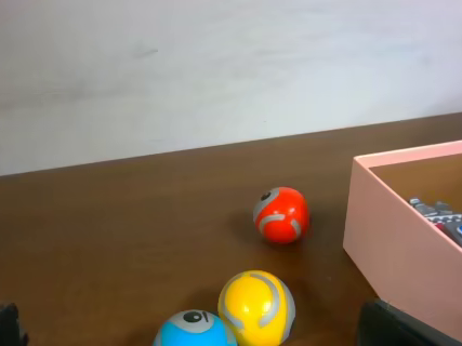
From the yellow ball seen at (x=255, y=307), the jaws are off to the left as seen in the photo.
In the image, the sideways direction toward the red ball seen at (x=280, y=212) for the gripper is right.
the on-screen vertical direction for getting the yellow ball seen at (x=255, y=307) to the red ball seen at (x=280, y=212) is up
